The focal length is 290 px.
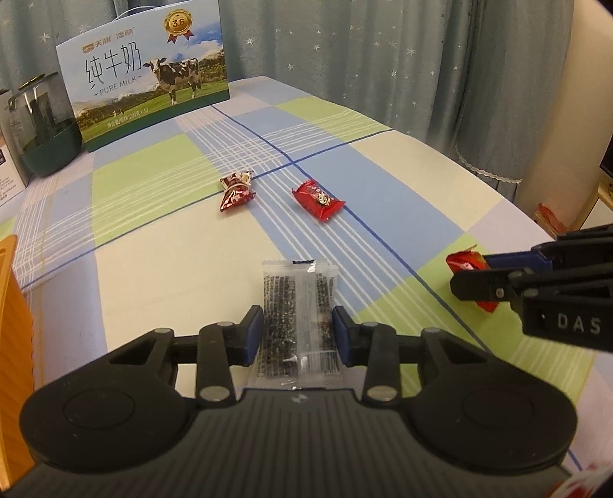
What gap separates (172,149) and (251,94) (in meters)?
0.22

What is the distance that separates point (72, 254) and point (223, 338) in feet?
0.75

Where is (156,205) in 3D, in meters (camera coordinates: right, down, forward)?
(-0.141, -0.036, 0.256)

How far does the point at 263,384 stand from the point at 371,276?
10.6 cm

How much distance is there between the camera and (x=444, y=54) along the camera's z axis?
888 mm

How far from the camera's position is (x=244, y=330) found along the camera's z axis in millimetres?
106

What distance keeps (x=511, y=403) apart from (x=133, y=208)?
311 mm

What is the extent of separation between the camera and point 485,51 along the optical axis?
2.457ft

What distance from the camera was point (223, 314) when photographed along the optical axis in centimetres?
17.8

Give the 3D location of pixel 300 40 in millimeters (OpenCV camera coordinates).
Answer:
(3, -544, 632)

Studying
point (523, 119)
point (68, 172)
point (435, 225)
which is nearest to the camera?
point (435, 225)

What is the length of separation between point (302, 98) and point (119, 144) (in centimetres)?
31.3

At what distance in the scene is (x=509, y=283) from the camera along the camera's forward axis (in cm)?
11.6

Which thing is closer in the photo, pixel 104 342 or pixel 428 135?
pixel 104 342

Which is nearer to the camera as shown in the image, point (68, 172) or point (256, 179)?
point (256, 179)

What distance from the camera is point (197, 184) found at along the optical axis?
0.28 m

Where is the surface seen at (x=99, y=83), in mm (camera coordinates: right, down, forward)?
(-310, -247, 311)

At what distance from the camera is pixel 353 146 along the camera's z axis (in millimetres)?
321

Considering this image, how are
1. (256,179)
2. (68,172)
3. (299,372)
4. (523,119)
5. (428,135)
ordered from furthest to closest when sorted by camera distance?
(428,135), (523,119), (68,172), (256,179), (299,372)

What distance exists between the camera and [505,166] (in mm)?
951

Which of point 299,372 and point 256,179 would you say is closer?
point 299,372

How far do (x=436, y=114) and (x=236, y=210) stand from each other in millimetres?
1211

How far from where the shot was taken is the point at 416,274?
19.6 centimetres
